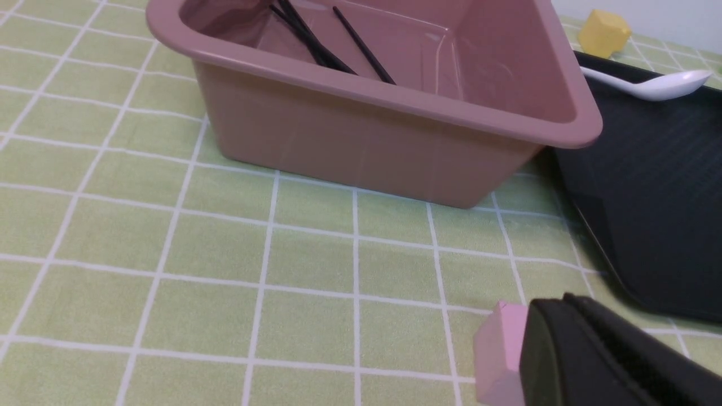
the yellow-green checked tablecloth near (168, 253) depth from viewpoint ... 247 millimetres.
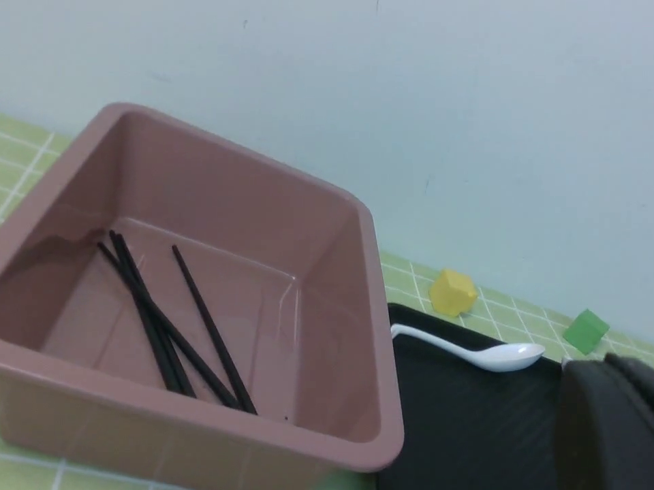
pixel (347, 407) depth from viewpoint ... 374 millimetres.
